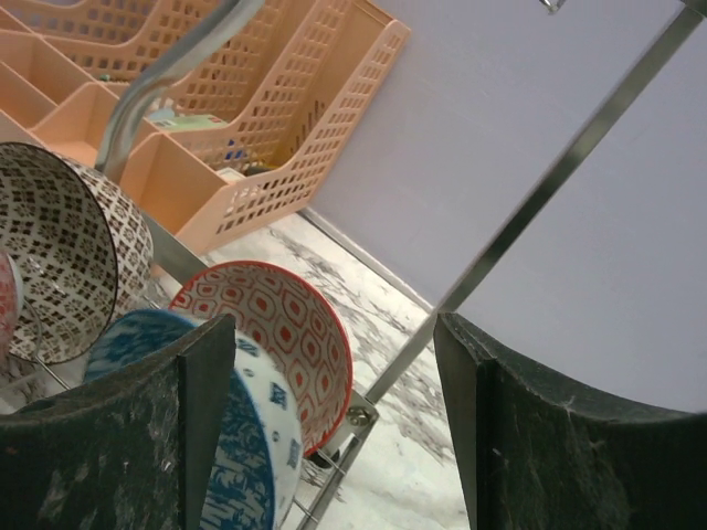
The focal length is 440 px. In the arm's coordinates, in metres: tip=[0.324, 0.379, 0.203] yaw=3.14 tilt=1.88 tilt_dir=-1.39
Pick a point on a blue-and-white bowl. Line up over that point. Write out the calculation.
Blue-and-white bowl: pixel (256, 468)
Spot straight below the gripper: (282, 399)
Error right in the picture ≈ 0.000 m
Error up in the picture ≈ -0.020 m
Picture right, in the arm's axes = (cos(yaw), sin(yaw)) = (cos(3.14), sin(3.14)) = (-1.000, 0.002)
Picture up, in the arm's axes = (-sin(yaw), cos(yaw)) = (-0.002, -1.000)
Move = error right · picture right + error up · picture up = 0.000 · (-1.000, 0.002) + (-0.020) · (-0.002, -1.000) = (0.000, 0.020) m
Target = tip + move = (0.324, 0.379) + (0.000, 0.020) = (0.324, 0.399) m
Length of the move = √(0.000² + 0.020²) = 0.02000 m
Lined up before moving (within 0.02 m)? 0.02000 ≥ 0.02, so no
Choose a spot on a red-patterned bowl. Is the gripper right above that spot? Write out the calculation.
Red-patterned bowl: pixel (278, 309)
Spot straight below the gripper: (282, 399)
Error right in the picture ≈ 0.002 m
Error up in the picture ≈ 0.111 m
Picture right, in the arm's axes = (cos(yaw), sin(yaw)) = (cos(3.14), sin(3.14)) = (-1.000, 0.002)
Picture up, in the arm's axes = (-sin(yaw), cos(yaw)) = (-0.002, -1.000)
Move = error right · picture right + error up · picture up = 0.002 · (-1.000, 0.002) + 0.111 · (-0.002, -1.000) = (-0.002, -0.111) m
Target = tip + move = (0.324, 0.379) + (-0.002, -0.111) = (0.322, 0.268) m
Length of the move = √((-0.002)² + (-0.111)²) = 0.111 m
Lined up (within 0.02 m)? 0.111 ≥ 0.02, so no
